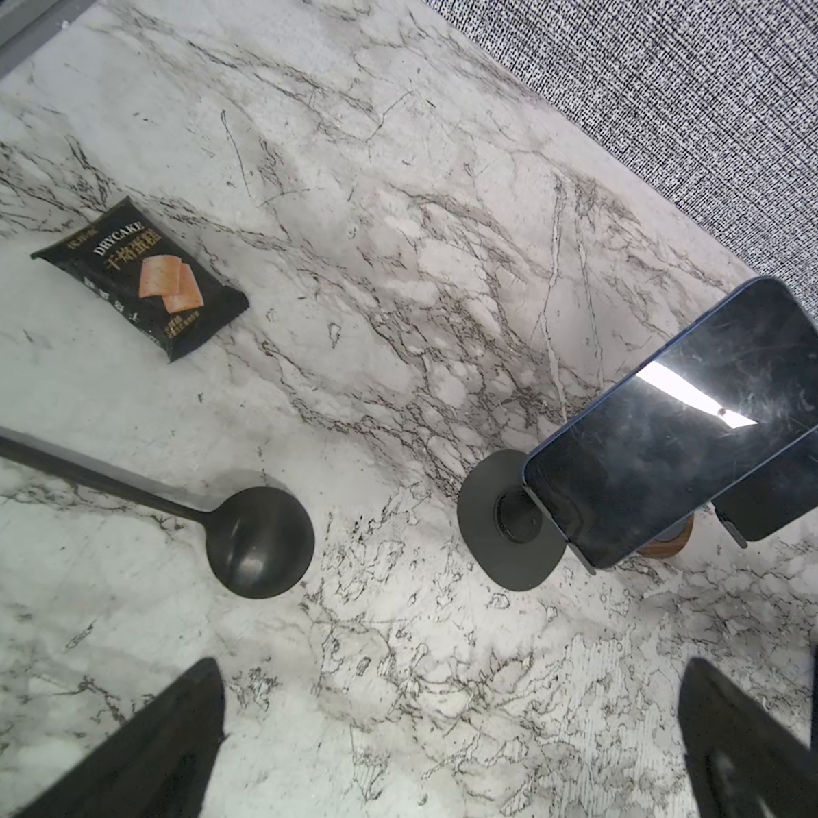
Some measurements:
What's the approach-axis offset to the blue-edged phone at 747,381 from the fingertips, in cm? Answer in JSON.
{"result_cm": 13.2}
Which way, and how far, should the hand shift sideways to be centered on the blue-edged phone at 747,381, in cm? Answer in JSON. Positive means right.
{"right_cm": 13.8}
